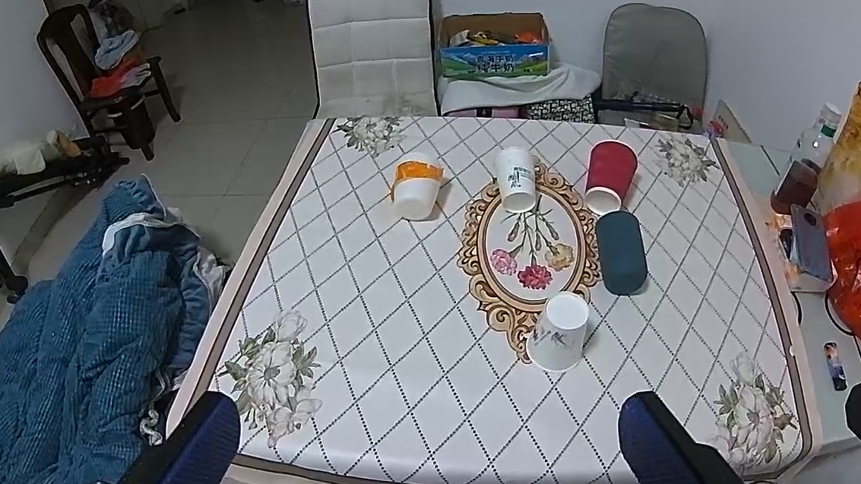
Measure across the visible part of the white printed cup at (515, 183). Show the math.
Physical span ≈ 11.4 cm
Edge pixels: (511, 146), (519, 213)
Span in the image = √((519 − 511)² + (213 − 146)²) = 67 px
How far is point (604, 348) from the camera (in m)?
0.591
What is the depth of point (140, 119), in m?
2.183
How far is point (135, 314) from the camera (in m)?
0.942
